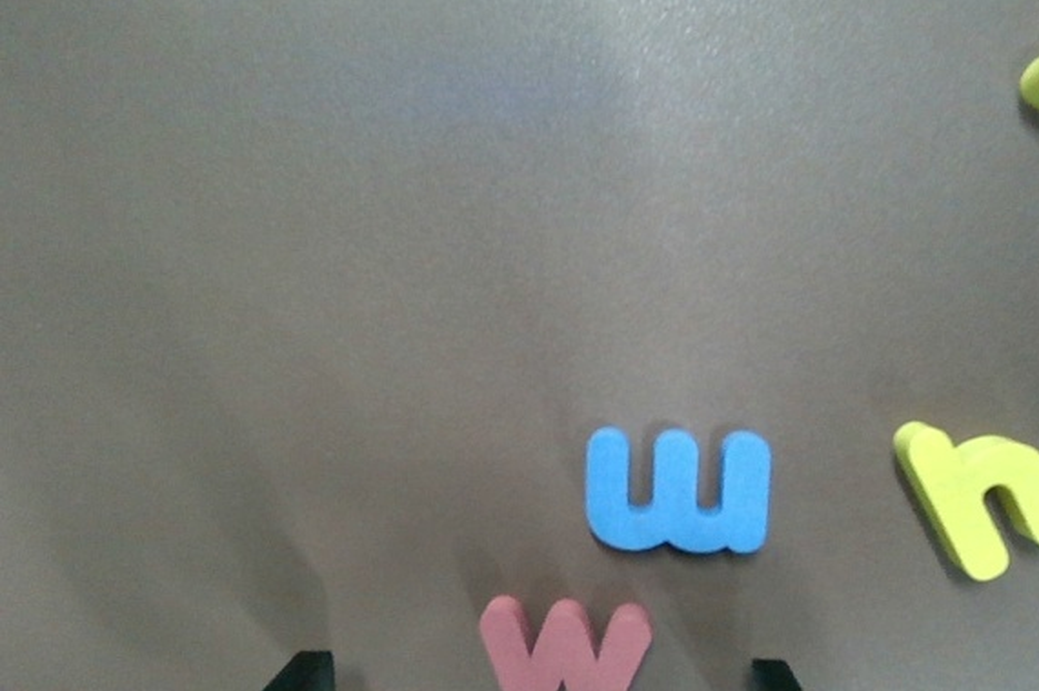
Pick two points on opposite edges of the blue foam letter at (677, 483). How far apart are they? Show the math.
Physical size ≈ 2.3 cm
Edge pixels: (676, 546), (679, 429)
Size in pixels = sqrt((679 - 676)^2 + (546 - 429)^2) = 117 px
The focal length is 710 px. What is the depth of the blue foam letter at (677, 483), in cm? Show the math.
Distance = focal length * physical size / size in pixels = 710 * 2.3 / 117 = 14.0 cm
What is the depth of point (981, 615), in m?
0.15
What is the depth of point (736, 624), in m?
0.15
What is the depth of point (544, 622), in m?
0.15
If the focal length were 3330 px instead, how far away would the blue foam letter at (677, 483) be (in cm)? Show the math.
Distance = focal length * physical size / size in pixels = 3330 * 2.3 / 117 = 65.5 cm
